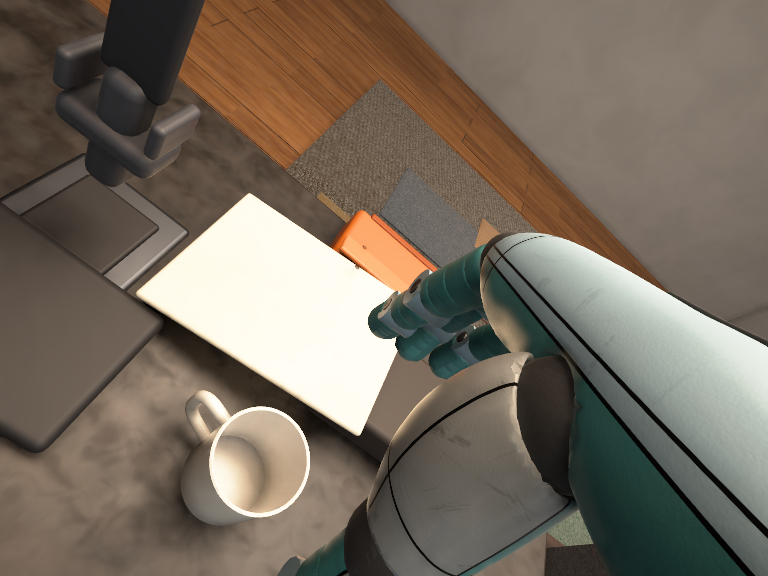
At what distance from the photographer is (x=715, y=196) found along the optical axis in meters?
3.278

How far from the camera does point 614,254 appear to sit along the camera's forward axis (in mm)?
3522

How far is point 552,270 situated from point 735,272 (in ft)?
14.539

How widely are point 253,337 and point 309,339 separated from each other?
0.197 feet

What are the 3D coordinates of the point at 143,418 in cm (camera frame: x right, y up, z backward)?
(-22.0, -11.9, -41.5)

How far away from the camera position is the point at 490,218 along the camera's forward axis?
255.8cm

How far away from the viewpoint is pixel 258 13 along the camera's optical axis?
7.102 ft

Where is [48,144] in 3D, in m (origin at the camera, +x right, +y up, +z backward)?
(-0.355, 0.152, -0.481)

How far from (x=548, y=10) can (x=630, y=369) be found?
347.9 centimetres

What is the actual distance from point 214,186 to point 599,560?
130.7 centimetres

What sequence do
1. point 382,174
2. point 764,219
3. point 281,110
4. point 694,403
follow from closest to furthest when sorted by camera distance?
point 694,403, point 281,110, point 382,174, point 764,219

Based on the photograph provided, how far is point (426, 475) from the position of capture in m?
0.090

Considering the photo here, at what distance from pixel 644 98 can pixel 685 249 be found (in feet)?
4.239

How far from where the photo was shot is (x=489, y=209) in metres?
2.601

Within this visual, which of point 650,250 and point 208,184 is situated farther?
point 650,250

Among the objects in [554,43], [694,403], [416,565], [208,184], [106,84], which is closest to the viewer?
[694,403]

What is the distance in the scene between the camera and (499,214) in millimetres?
2646

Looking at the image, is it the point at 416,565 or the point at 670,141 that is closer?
the point at 416,565

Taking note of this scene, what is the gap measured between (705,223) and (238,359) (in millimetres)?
3968

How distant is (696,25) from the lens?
2704 mm

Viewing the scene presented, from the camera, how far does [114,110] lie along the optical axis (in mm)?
338

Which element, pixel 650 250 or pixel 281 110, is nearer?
pixel 281 110

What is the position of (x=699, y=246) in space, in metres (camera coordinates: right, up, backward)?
(2.464, 0.324, -3.548)
